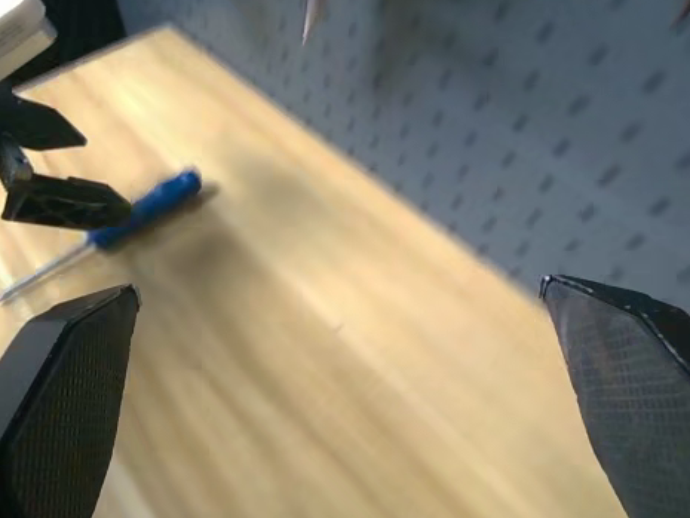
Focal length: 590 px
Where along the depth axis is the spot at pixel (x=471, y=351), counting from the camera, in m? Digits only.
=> 0.329
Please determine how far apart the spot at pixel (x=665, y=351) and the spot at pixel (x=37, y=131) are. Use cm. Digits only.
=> 33.6
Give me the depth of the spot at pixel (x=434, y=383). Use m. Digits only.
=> 0.317
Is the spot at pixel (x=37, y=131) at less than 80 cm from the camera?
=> Yes
